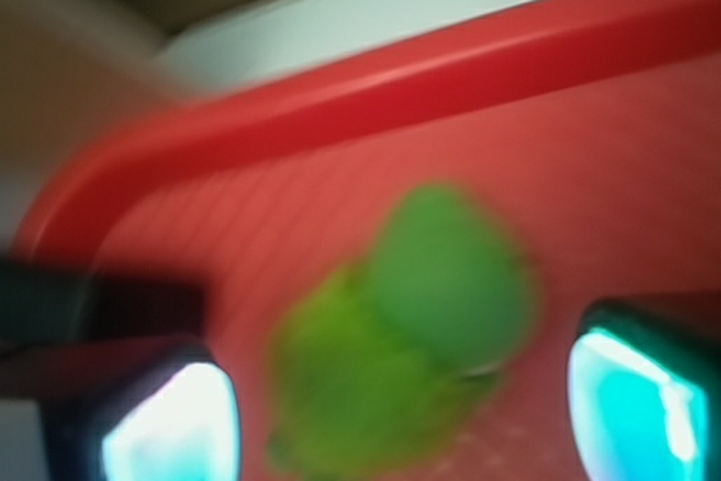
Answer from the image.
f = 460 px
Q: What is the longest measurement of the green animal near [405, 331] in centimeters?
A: 8.2 centimetres
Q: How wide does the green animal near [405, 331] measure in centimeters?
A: 4.8 centimetres
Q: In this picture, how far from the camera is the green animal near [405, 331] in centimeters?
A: 11.3 centimetres
